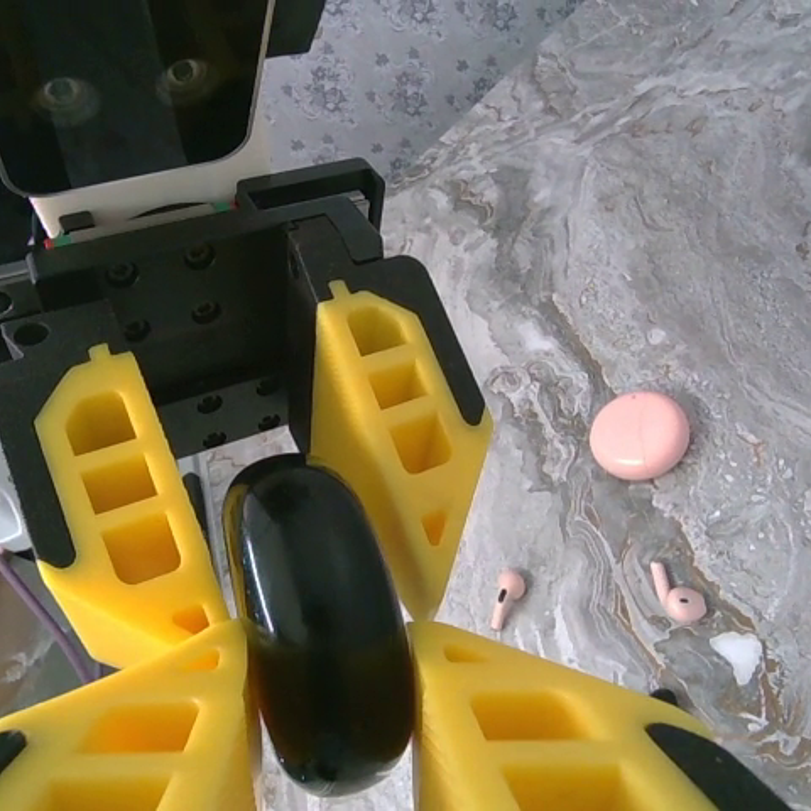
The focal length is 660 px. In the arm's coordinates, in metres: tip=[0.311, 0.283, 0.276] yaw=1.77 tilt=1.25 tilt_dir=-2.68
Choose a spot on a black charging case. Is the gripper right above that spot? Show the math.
Black charging case: at (321, 627)
Where the gripper would land: (334, 656)
Offset right in the image ≈ 0.009 m
Offset up in the image ≈ -0.004 m
Image right, in the arm's axes = (cos(yaw), sin(yaw)) = (cos(1.77), sin(1.77)) = (-0.198, 0.980)
Image up, in the arm's axes = (-sin(yaw), cos(yaw)) = (-0.980, -0.198)
Move = offset right × image right + offset up × image up = 0.009 × (-0.198, 0.980) + (-0.004) × (-0.980, -0.198) = (0.002, 0.010) m
Goal = tip + move = (0.311, 0.283) + (0.002, 0.010) = (0.313, 0.293) m
Length of the move = √(0.002² + 0.010²) = 0.010 m
Lined up (within 0.02 m)? 0.010 < 0.02, so yes
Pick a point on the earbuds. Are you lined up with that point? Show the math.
Earbuds: at (509, 592)
Where the gripper would land: (334, 656)
Offset right in the image ≈ -0.073 m (measured in the arm's xy plane; from this camera angle, the point appears right of the landing spot)
Offset up in the image ≈ 0.123 m
Image right, in the arm's axes = (cos(yaw), sin(yaw)) = (cos(1.77), sin(1.77)) = (-0.198, 0.980)
Image up, in the arm's axes = (-sin(yaw), cos(yaw)) = (-0.980, -0.198)
Move = offset right × image right + offset up × image up = -0.073 × (-0.198, 0.980) + 0.123 × (-0.980, -0.198) = (-0.106, -0.096) m
Goal = tip + move = (0.311, 0.283) + (-0.106, -0.096) = (0.205, 0.187) m
Length of the move = √((-0.106)² + (-0.096)²) = 0.143 m
Lined up (within 0.02 m)? 0.143 ≥ 0.02, so no
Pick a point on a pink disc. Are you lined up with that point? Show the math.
Pink disc: at (641, 433)
Where the gripper would land: (334, 656)
Offset right in the image ≈ 0.019 m
Offset up in the image ≈ 0.177 m
Image right, in the arm's axes = (cos(yaw), sin(yaw)) = (cos(1.77), sin(1.77)) = (-0.198, 0.980)
Image up, in the arm's axes = (-sin(yaw), cos(yaw)) = (-0.980, -0.198)
Move = offset right × image right + offset up × image up = 0.019 × (-0.198, 0.980) + 0.177 × (-0.980, -0.198) = (-0.177, -0.016) m
Goal = tip + move = (0.311, 0.283) + (-0.177, -0.016) = (0.134, 0.267) m
Length of the move = √((-0.177)² + (-0.016)²) = 0.178 m
Lined up (within 0.02 m)? 0.178 ≥ 0.02, so no
